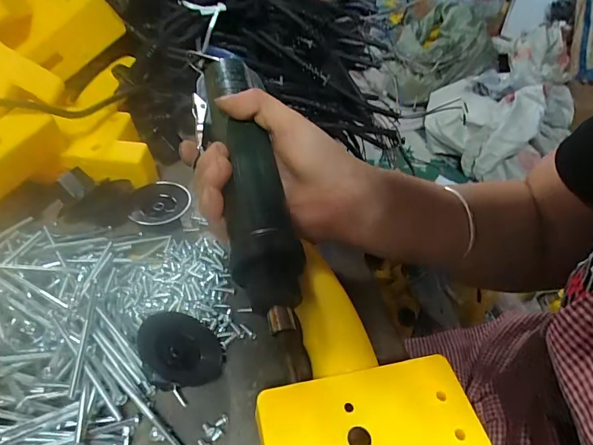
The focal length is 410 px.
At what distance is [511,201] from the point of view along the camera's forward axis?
32.4 centimetres

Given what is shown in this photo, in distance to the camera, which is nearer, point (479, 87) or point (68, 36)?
point (68, 36)

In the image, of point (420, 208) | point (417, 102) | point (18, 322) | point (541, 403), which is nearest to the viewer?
point (18, 322)

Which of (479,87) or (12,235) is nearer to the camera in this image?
(12,235)

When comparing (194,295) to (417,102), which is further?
(417,102)

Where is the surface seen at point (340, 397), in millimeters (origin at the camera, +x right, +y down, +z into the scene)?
(21, 82, 192)

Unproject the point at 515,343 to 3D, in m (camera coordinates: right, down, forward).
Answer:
(0.223, 0.123, 0.417)

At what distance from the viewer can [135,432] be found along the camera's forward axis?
217 mm

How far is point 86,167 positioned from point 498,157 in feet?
5.158

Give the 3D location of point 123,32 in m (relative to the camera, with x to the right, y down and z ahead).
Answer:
(-0.166, -0.183, 0.394)

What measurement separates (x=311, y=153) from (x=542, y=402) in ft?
0.867

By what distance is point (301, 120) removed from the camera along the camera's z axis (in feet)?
0.900

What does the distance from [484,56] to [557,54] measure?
0.338m

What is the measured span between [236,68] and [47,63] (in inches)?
8.00

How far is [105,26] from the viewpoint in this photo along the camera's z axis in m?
0.379

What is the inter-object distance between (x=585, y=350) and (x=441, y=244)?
0.102 m

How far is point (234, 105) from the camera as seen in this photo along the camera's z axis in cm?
26.3

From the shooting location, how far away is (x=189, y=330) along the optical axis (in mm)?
242

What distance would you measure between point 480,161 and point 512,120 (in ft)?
0.600

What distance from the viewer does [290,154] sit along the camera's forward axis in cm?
27.4

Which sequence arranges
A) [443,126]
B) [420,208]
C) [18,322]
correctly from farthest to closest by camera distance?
[443,126] > [420,208] > [18,322]

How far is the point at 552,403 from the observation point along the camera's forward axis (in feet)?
1.033

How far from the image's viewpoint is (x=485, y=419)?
346mm
